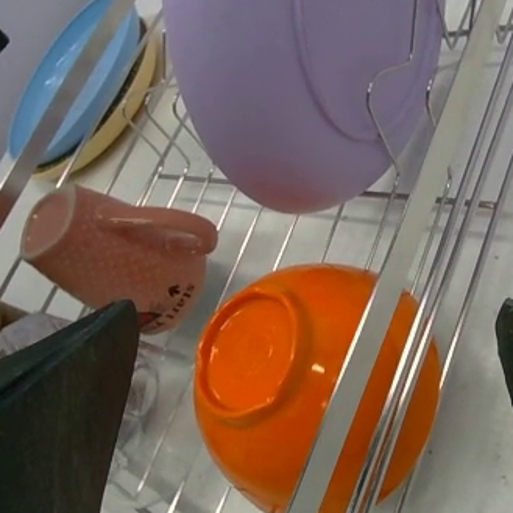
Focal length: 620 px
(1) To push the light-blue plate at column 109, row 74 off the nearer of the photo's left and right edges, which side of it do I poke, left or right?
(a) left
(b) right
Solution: b
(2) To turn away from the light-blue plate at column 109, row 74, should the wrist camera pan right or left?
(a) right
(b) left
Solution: a
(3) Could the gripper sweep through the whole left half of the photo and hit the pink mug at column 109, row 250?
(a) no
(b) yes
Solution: b
